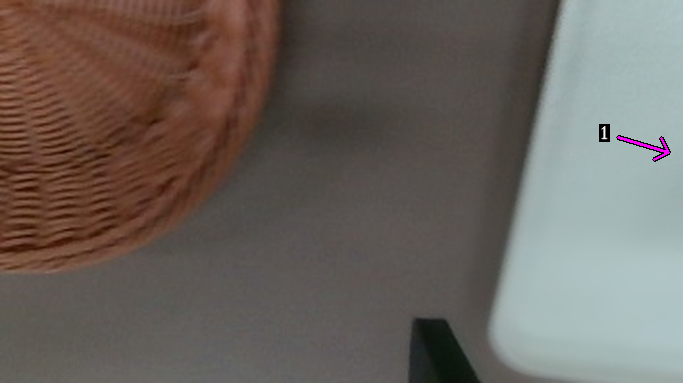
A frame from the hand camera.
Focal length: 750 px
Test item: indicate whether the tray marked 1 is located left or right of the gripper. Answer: Right
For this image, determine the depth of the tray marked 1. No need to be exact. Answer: 15 in
